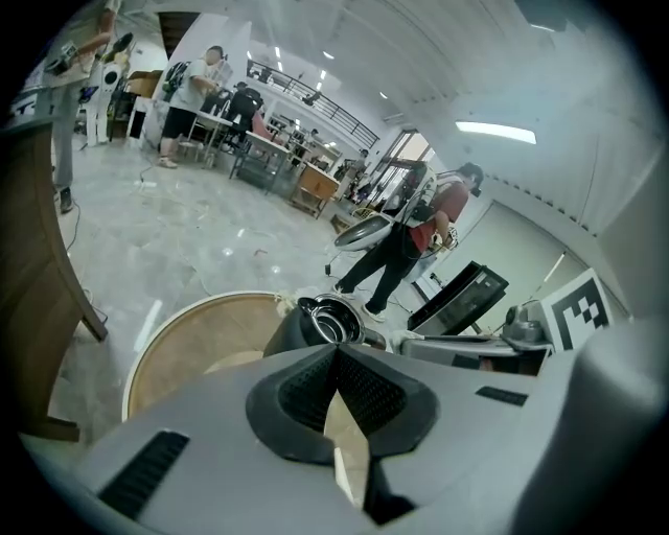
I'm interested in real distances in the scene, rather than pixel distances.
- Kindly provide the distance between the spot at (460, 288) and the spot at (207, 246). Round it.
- 2.08 m
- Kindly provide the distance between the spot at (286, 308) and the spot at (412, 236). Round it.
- 0.95 m
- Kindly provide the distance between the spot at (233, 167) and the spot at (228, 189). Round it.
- 0.56 m
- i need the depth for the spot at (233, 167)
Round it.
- 1.89 m
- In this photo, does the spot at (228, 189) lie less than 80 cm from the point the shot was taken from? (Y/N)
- N
